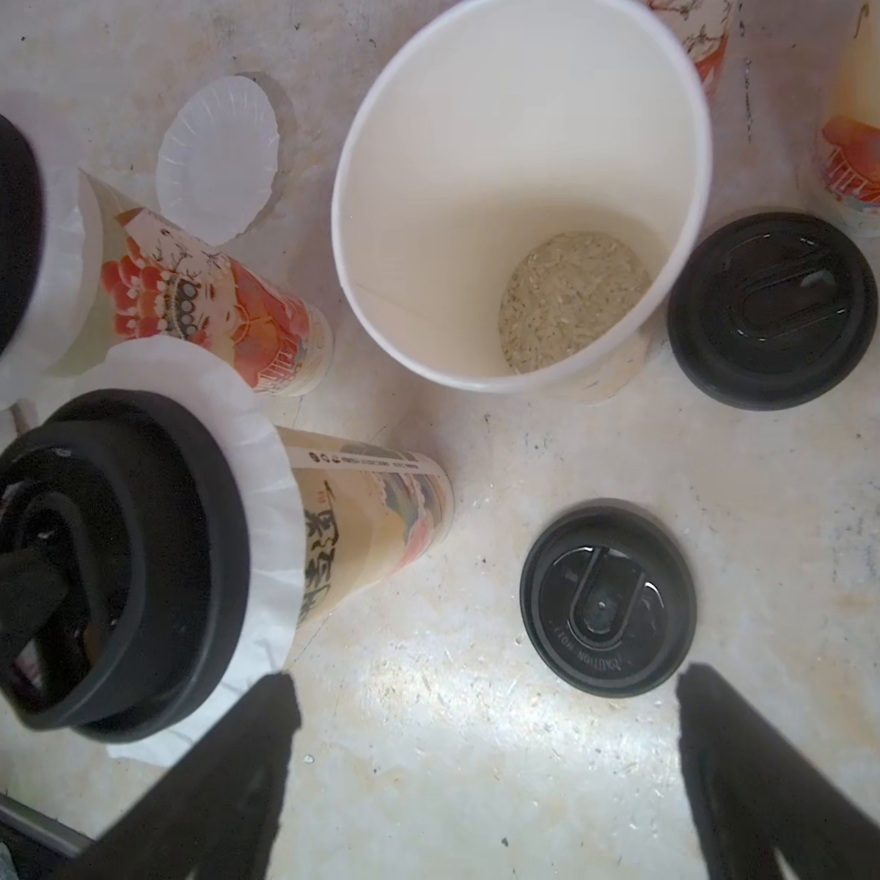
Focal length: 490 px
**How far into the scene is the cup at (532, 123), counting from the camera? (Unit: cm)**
14.8cm.

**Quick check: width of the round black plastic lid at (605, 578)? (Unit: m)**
0.086m.

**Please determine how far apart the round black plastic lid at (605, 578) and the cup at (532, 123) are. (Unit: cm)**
19.0cm.

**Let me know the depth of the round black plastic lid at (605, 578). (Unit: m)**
0.248m.

